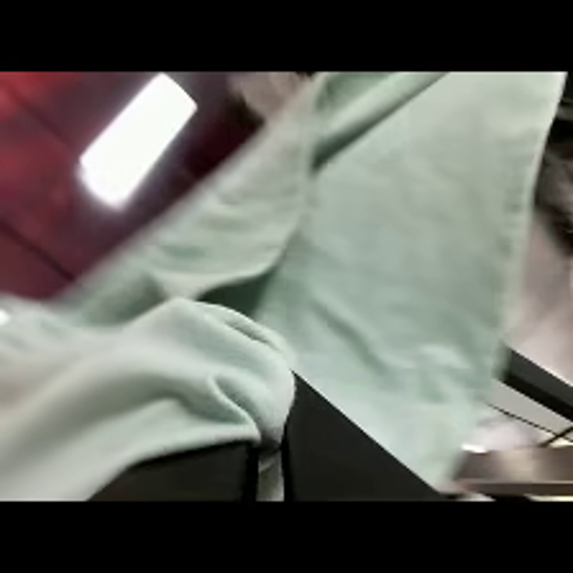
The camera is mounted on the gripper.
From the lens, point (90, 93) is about 33.2 inches away.
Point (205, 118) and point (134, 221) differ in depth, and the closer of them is point (134, 221).
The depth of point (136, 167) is 32.3 inches.
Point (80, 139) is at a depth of 31.1 inches.
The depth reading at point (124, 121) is 33.5 inches.
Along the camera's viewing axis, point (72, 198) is 29.1 inches out.
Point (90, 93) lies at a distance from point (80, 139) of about 3.6 inches.
